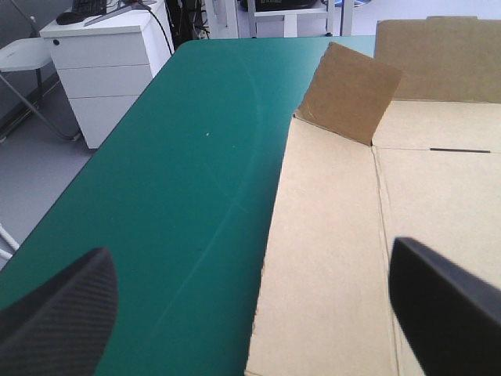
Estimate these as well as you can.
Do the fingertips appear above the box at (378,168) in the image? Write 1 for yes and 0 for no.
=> 0
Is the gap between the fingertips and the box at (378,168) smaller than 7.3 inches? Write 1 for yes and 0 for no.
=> 0
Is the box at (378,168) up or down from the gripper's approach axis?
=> down
